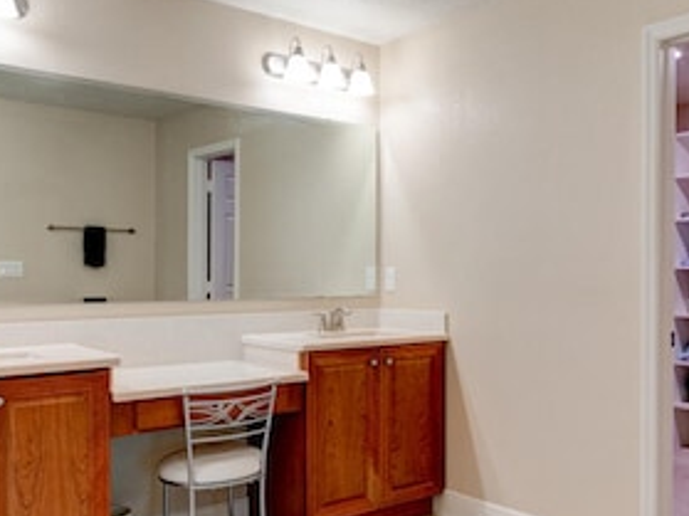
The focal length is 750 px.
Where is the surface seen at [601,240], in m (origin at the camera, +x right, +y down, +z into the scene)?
(1.03, -0.07, 2.88)

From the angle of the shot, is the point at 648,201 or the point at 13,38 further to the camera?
the point at 13,38

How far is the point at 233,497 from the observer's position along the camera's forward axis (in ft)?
11.7

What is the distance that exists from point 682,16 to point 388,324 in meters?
2.13

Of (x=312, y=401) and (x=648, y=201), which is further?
(x=312, y=401)

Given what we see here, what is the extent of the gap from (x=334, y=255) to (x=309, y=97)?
80cm

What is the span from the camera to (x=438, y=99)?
12.2ft

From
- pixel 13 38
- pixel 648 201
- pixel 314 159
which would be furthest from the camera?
pixel 314 159

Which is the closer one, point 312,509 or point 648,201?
point 648,201

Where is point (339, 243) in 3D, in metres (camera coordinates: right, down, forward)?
(0.00, -0.07, 3.96)

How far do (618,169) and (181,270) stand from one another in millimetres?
1940

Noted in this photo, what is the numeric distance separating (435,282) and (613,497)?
138 cm

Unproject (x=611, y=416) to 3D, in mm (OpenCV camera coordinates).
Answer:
(1065, 631, 2831)

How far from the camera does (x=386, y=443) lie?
3428 mm

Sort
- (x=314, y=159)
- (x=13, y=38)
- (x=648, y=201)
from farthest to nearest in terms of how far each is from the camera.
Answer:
1. (x=314, y=159)
2. (x=13, y=38)
3. (x=648, y=201)

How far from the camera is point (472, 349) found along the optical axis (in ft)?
11.5

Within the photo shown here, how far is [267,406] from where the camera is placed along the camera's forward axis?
304 centimetres

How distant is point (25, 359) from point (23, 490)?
16.7 inches

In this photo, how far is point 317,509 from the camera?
323 centimetres

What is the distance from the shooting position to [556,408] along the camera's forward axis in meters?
3.07

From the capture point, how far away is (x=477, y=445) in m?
3.45

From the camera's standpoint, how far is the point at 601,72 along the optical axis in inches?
114

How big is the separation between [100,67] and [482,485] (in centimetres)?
245
